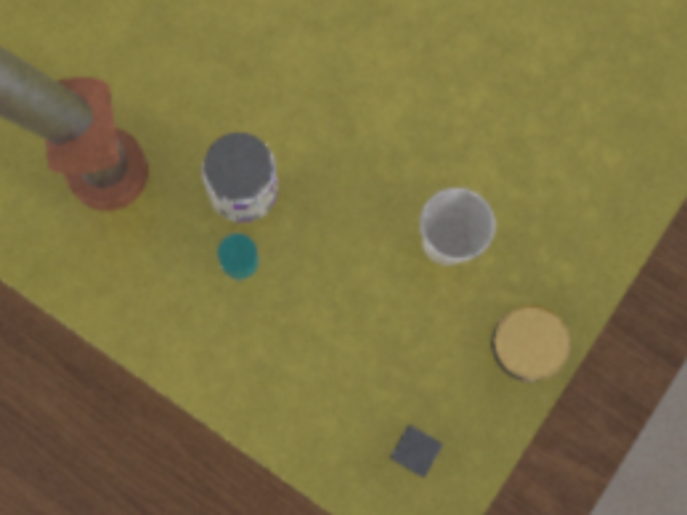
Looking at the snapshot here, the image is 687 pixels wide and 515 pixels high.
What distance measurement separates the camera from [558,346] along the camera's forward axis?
1221 mm

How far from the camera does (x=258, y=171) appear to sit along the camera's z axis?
1.17m

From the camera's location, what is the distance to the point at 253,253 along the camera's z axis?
1216 mm

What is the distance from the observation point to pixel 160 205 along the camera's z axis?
1272mm

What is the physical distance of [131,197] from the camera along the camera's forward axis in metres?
1.25

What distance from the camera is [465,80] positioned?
131.7 cm

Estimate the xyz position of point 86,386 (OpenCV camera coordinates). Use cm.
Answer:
(-49.7, 24.9, 202.3)

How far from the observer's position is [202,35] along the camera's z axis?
4.320ft

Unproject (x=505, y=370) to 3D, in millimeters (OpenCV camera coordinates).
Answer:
(184, 129, 1233)

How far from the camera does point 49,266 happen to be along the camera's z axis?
4.106 feet

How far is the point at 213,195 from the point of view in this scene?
3.885 feet
